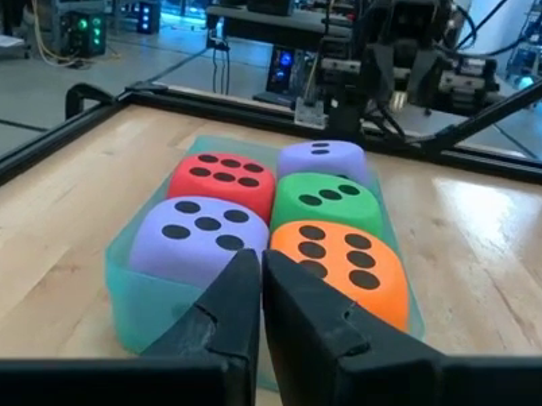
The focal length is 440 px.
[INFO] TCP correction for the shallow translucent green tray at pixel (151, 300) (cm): left: 5.1, down: 9.5
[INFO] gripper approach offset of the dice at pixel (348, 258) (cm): 13.6
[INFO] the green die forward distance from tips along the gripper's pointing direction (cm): 21.0
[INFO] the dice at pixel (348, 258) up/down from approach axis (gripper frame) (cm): down: 7.4
